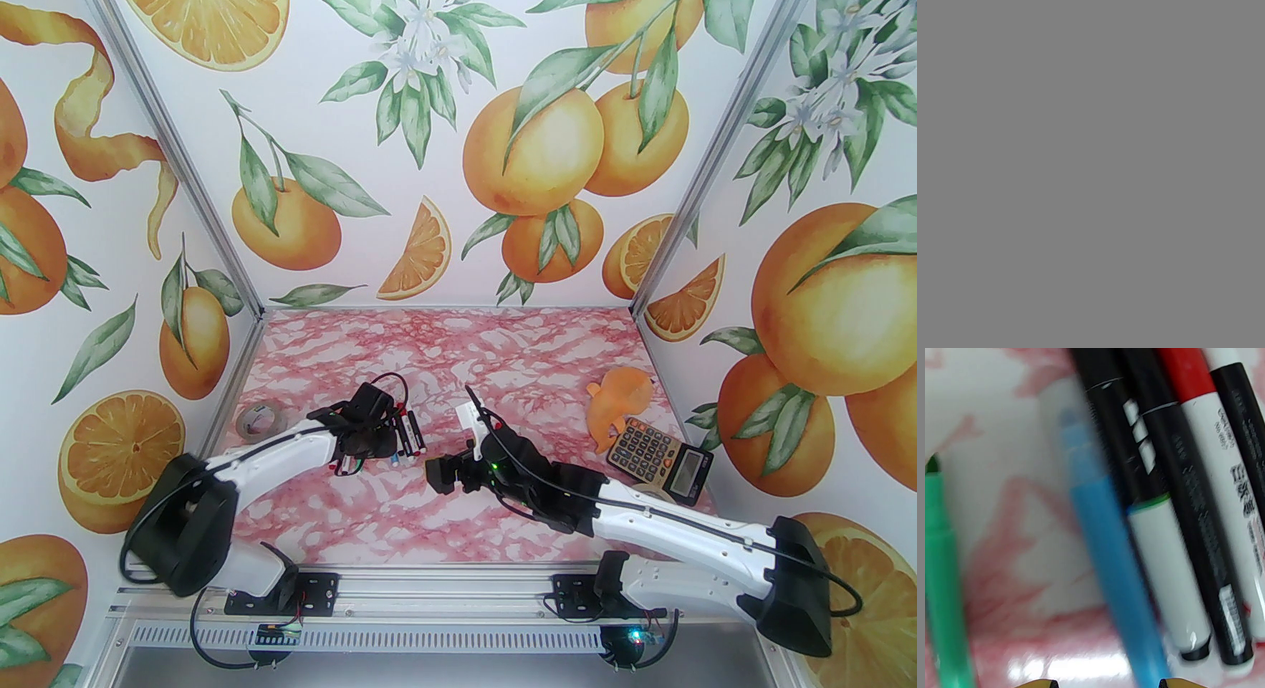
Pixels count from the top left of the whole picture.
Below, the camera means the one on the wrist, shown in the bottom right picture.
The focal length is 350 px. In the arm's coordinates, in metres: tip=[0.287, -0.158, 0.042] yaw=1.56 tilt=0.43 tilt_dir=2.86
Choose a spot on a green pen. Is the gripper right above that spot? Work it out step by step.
Green pen: pixel (940, 586)
Where the gripper would land: (1076, 633)
Gap right in the image ≈ -0.048 m
Gap up in the image ≈ 0.021 m
Image right, in the arm's axes = (cos(yaw), sin(yaw)) = (cos(1.56), sin(1.56)) = (0.011, 1.000)
Image up, in the arm's axes = (-sin(yaw), cos(yaw)) = (-1.000, 0.011)
Move = gap right * image right + gap up * image up = -0.048 * (0.011, 1.000) + 0.021 * (-1.000, 0.011) = (-0.022, -0.048) m
Goal = tip + move = (0.287, -0.158) + (-0.022, -0.048) = (0.265, -0.206) m
Distance to move = sqrt((-0.022)^2 + (-0.048)^2) = 0.053 m
Lined up (within 0.02 m)? 0.053 >= 0.02, so no
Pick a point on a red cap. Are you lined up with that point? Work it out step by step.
Red cap: pixel (1177, 351)
Where the gripper would land: (1076, 633)
Gap right in the image ≈ 0.034 m
Gap up in the image ≈ 0.104 m
Image right, in the arm's axes = (cos(yaw), sin(yaw)) = (cos(1.56), sin(1.56)) = (0.011, 1.000)
Image up, in the arm's axes = (-sin(yaw), cos(yaw)) = (-1.000, 0.011)
Move = gap right * image right + gap up * image up = 0.034 * (0.011, 1.000) + 0.104 * (-1.000, 0.011) = (-0.104, 0.035) m
Goal = tip + move = (0.287, -0.158) + (-0.104, 0.035) = (0.183, -0.123) m
Distance to move = sqrt((-0.104)^2 + 0.035^2) = 0.110 m
Lined up (within 0.02 m)? 0.110 >= 0.02, so no
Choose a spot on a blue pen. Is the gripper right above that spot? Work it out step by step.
Blue pen: pixel (1112, 543)
Where the gripper would land: (1076, 633)
Gap right in the image ≈ 0.011 m
Gap up in the image ≈ 0.036 m
Image right, in the arm's axes = (cos(yaw), sin(yaw)) = (cos(1.56), sin(1.56)) = (0.011, 1.000)
Image up, in the arm's axes = (-sin(yaw), cos(yaw)) = (-1.000, 0.011)
Move = gap right * image right + gap up * image up = 0.011 * (0.011, 1.000) + 0.036 * (-1.000, 0.011) = (-0.036, 0.011) m
Goal = tip + move = (0.287, -0.158) + (-0.036, 0.011) = (0.251, -0.147) m
Distance to move = sqrt((-0.036)^2 + 0.011^2) = 0.038 m
Lined up (within 0.02 m)? 0.038 >= 0.02, so no
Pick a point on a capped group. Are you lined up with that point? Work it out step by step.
Capped group: pixel (1201, 486)
Where the gripper would land: (1076, 633)
Gap right in the image ≈ 0.041 m
Gap up in the image ≈ 0.055 m
Image right, in the arm's axes = (cos(yaw), sin(yaw)) = (cos(1.56), sin(1.56)) = (0.011, 1.000)
Image up, in the arm's axes = (-sin(yaw), cos(yaw)) = (-1.000, 0.011)
Move = gap right * image right + gap up * image up = 0.041 * (0.011, 1.000) + 0.055 * (-1.000, 0.011) = (-0.055, 0.042) m
Goal = tip + move = (0.287, -0.158) + (-0.055, 0.042) = (0.232, -0.116) m
Distance to move = sqrt((-0.055)^2 + 0.042^2) = 0.069 m
Lined up (within 0.02 m)? 0.069 >= 0.02, so no
